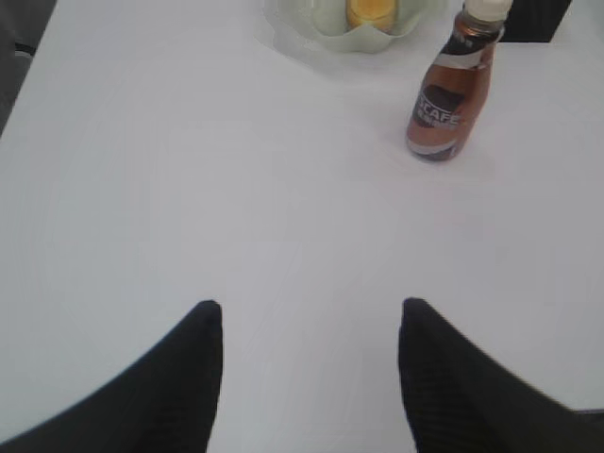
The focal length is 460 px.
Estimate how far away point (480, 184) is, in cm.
43.4
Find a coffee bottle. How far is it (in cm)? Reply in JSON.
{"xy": [452, 87], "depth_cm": 37.5}
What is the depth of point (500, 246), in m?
0.397
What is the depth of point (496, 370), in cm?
8.5
